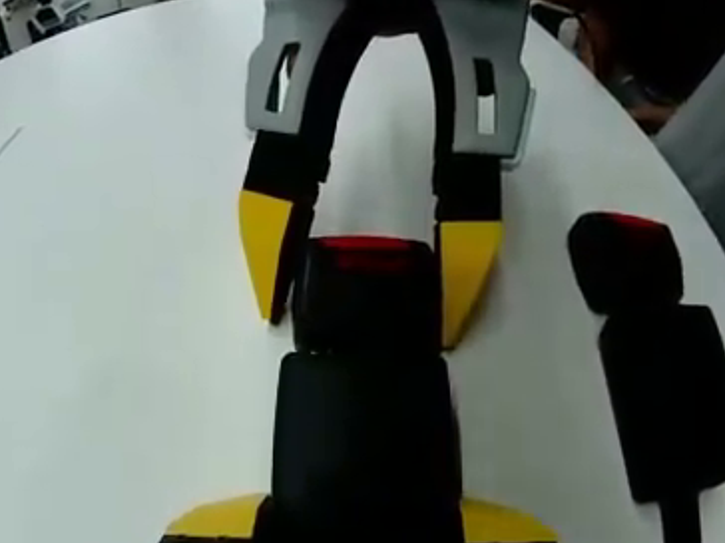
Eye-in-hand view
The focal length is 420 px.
Q1. How far off is the surface at x=134, y=484 from the surface at x=58, y=301?
A1. 10.5 centimetres

Q2. How far is the surface at x=506, y=231 from where the picture was taken?
A2. 20.4 centimetres

Q3. Figure out whether the surface at x=606, y=418 or the surface at x=586, y=84 is nearer the camera.
A3. the surface at x=606, y=418

